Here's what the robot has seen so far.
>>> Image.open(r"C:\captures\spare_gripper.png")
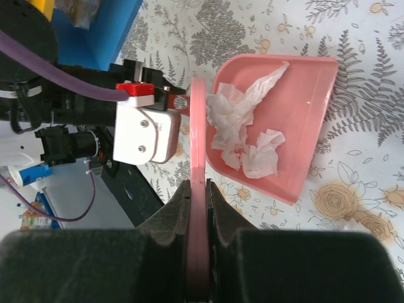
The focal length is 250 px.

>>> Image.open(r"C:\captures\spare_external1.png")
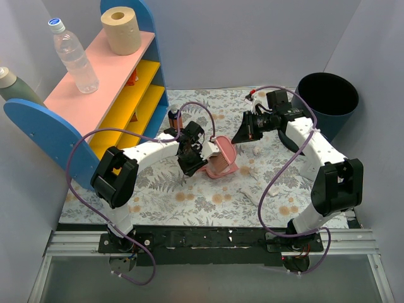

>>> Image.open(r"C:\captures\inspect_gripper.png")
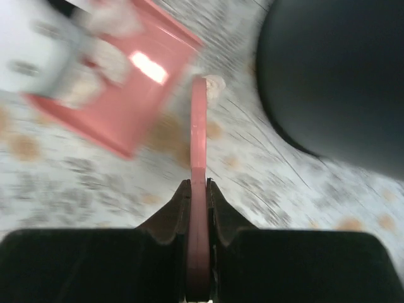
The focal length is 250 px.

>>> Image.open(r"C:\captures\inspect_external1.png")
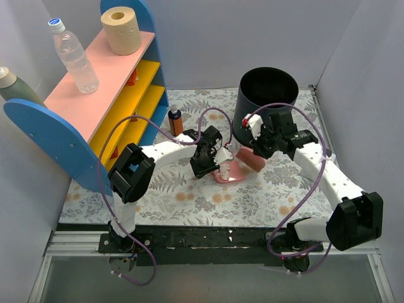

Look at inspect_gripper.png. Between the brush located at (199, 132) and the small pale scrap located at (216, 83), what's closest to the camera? the brush
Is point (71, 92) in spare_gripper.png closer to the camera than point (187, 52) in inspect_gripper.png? yes
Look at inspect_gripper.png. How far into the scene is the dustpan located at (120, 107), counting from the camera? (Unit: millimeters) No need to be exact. 258 mm
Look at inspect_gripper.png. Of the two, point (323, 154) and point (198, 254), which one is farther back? point (323, 154)
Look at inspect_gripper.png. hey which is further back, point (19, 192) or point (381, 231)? point (381, 231)
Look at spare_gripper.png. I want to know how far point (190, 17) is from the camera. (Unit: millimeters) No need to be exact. 358 mm
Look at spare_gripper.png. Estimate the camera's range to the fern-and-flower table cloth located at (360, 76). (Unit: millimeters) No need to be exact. 233 mm
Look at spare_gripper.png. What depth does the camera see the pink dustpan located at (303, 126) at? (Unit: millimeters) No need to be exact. 265 mm
